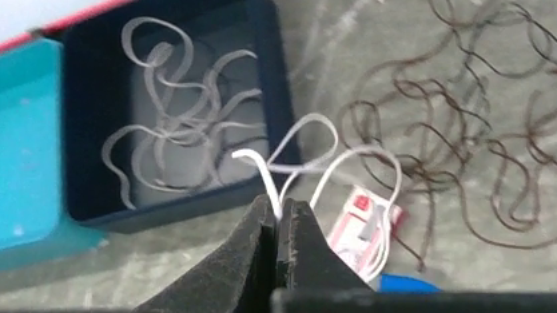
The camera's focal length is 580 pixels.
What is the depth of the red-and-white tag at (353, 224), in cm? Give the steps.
True size ≈ 3.3 cm
Opposite edges: (339, 216), (379, 240)
Apparent size = √((379 - 339)² + (240 - 216)²) = 47 px
Distance from the camera = focal length × true size / apparent size = 580 × 3.3 / 47 = 40.7 cm
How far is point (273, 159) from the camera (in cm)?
41.2
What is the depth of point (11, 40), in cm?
57.6
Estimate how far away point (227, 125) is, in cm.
48.8
